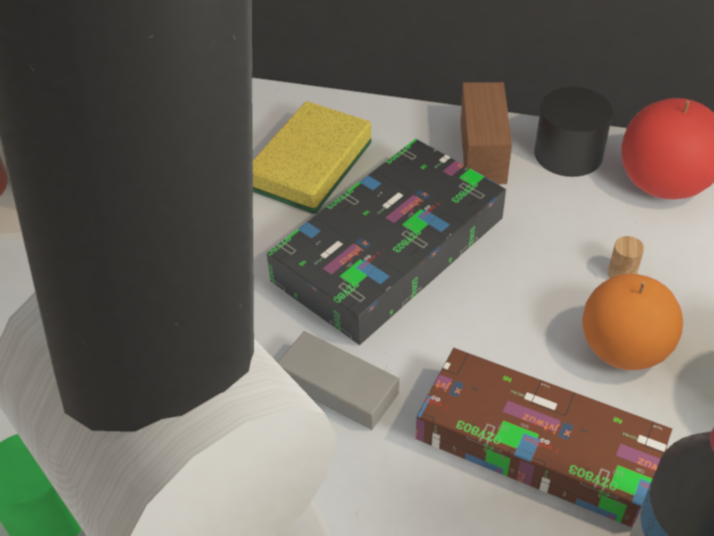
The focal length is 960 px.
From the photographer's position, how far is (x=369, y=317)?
69.0 cm

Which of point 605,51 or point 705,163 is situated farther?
point 605,51

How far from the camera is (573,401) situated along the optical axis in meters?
0.63

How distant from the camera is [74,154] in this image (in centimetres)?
28.7

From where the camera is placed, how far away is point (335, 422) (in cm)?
65.9

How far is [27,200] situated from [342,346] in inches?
16.08

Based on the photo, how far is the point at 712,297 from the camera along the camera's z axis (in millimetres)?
725

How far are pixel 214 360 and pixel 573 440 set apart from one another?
1.040ft

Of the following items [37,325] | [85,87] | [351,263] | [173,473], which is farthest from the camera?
[351,263]

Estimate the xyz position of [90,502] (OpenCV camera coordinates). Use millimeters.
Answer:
(-106, 94, 385)

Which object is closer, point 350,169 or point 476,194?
point 476,194

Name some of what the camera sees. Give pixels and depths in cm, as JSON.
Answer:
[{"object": "block", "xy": [485, 130], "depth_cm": 79.2}, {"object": "box", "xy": [386, 238], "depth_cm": 72.6}, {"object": "sponge", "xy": [310, 156], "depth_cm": 80.5}]

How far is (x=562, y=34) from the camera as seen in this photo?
41.18 inches

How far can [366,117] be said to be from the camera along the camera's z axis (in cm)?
87.5

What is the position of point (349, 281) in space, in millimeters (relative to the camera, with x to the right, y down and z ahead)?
(-5, 10, 698)

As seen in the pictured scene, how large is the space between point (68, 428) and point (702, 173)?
0.54 meters

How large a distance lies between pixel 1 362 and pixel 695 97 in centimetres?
85.9

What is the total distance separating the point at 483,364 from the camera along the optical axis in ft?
2.14
